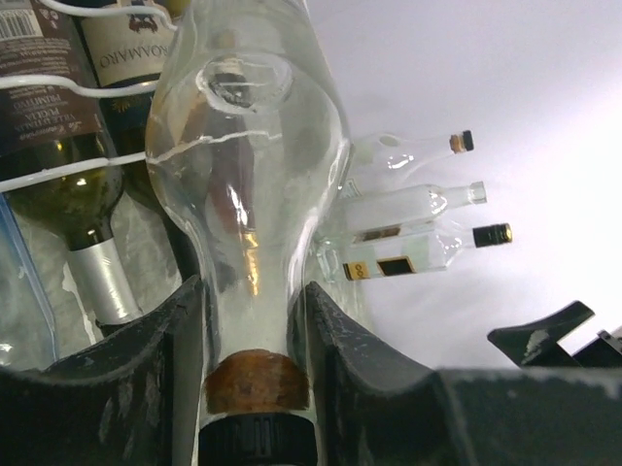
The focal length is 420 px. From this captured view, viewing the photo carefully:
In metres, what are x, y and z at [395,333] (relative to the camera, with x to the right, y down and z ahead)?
(0.181, 0.220, 0.932)

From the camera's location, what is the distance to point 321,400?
3.86 inches

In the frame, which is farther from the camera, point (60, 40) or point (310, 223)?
point (60, 40)

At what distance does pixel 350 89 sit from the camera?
829mm

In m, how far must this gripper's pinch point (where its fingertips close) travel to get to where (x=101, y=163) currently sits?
0.15

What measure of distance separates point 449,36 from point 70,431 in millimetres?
835

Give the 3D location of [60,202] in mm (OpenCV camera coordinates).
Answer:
(-144, -18, 228)

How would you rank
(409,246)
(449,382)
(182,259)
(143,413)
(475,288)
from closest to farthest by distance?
(449,382) → (143,413) → (182,259) → (409,246) → (475,288)

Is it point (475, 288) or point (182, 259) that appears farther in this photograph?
point (475, 288)

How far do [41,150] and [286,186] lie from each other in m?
0.16

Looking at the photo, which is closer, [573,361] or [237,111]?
[237,111]

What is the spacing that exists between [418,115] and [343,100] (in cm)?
14.7

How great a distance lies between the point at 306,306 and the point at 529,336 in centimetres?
43.8

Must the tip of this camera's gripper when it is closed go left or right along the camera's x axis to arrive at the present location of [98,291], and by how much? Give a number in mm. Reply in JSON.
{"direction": "left", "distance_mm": 114}

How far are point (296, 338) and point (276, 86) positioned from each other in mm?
79

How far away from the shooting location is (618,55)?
0.68 m

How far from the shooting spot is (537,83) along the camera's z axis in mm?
723

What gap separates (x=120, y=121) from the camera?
28.8 cm

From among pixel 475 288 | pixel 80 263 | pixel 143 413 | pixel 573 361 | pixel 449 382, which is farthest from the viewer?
pixel 475 288

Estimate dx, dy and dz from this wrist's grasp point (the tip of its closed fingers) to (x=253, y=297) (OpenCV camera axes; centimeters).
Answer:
(0.2, 0.1, -2.4)

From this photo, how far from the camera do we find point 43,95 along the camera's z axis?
209mm

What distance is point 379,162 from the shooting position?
643mm

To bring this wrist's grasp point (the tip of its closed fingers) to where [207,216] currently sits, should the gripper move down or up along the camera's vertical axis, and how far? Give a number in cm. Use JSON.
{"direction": "up", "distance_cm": 2.4}

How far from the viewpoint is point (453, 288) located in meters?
0.86

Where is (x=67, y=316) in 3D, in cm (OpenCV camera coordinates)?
(-17.1, 5.9, 28.0)

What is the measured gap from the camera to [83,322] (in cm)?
28.9

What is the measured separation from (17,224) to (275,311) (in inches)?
8.95
